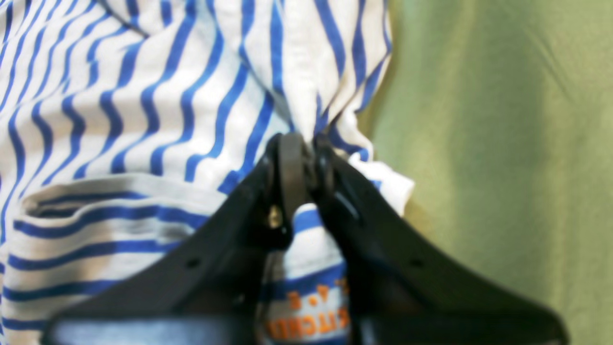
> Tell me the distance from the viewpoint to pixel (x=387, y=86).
13.0 cm.
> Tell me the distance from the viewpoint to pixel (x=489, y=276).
10.6 cm.
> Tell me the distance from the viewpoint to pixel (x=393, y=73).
13.3 cm.
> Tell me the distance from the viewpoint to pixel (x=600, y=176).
10.9 cm.
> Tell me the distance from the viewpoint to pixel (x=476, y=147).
11.9 cm.
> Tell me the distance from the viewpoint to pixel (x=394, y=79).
13.2 cm.
